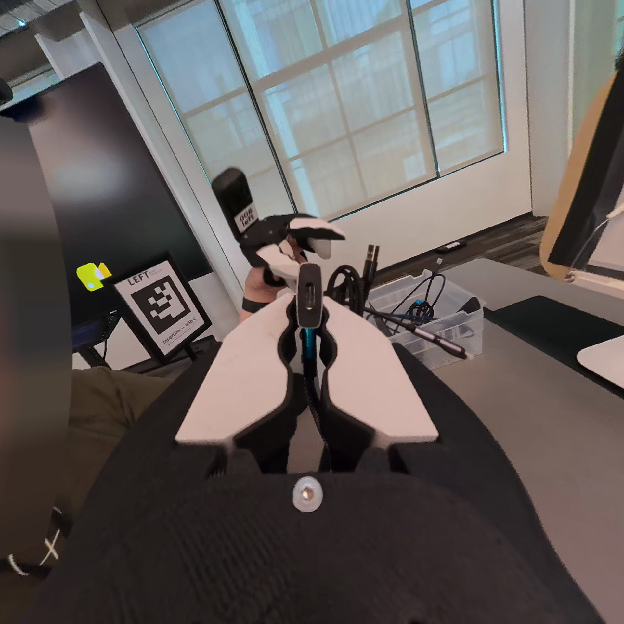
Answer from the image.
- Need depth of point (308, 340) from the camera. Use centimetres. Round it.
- ~11 centimetres
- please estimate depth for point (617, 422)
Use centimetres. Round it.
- ~29 centimetres
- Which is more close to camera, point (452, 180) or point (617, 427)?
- point (617, 427)
